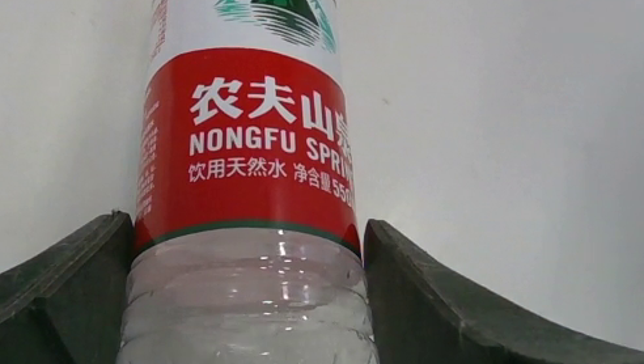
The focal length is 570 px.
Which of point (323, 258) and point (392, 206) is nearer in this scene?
point (323, 258)

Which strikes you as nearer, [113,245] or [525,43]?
[113,245]

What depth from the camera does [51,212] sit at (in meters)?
0.20

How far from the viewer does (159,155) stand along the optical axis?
0.14 m

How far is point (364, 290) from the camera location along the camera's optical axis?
0.14m

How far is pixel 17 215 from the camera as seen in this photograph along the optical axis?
19.1cm

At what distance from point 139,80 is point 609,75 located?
0.28 metres

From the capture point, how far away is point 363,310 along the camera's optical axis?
0.13m

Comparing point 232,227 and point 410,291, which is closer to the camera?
point 410,291

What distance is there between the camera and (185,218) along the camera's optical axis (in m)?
0.12

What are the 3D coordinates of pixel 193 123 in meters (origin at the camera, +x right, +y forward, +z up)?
(-0.032, 0.136, 0.014)

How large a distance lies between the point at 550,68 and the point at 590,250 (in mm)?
105

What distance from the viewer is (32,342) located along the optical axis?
8.2 centimetres

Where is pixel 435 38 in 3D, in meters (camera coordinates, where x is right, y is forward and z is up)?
(0.059, 0.305, 0.076)

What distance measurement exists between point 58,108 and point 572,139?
0.26 meters

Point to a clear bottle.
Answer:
(248, 132)

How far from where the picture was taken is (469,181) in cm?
28.2

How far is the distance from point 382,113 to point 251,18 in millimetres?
133
